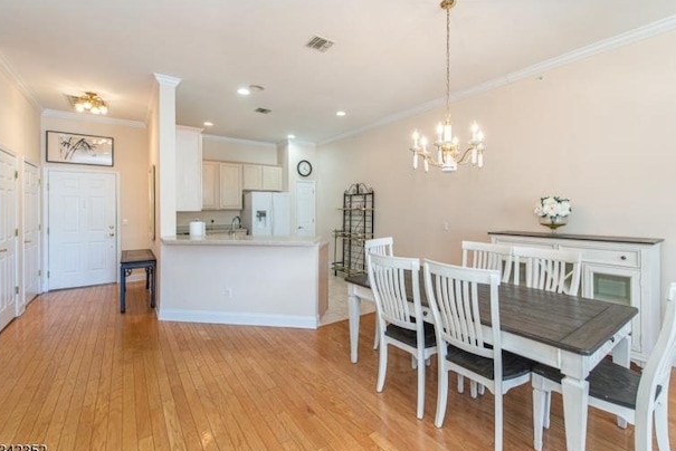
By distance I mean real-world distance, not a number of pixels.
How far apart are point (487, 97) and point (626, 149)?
5.10ft

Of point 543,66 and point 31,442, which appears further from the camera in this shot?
point 543,66

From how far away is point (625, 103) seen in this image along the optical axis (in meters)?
2.92

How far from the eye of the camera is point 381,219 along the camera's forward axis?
5682 millimetres

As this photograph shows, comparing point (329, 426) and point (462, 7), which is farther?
point (462, 7)

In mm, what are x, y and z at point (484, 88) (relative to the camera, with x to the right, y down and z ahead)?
(1760, -1648, 3971)

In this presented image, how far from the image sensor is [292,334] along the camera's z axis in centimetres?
354

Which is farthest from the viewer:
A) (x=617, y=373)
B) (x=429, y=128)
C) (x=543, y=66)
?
(x=429, y=128)

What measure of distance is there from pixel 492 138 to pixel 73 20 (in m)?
4.20

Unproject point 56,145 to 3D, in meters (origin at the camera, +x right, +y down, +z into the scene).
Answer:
(-4.33, -1.23, 5.22)

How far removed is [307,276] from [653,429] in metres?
2.90

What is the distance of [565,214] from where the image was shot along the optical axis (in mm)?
3114

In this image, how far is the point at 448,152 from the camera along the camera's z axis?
254 cm

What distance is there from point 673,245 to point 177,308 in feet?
16.0

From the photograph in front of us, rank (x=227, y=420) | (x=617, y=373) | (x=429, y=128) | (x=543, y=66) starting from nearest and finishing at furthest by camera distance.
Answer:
(x=617, y=373)
(x=227, y=420)
(x=543, y=66)
(x=429, y=128)

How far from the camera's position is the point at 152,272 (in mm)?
4725

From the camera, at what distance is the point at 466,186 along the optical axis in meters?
4.25

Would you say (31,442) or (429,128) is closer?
(31,442)

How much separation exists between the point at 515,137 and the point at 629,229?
143 cm

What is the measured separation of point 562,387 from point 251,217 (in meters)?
5.63

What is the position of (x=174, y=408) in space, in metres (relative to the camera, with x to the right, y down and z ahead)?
(-1.08, 1.21, 2.25)

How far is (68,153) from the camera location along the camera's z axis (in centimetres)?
531

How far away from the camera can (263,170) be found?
686cm
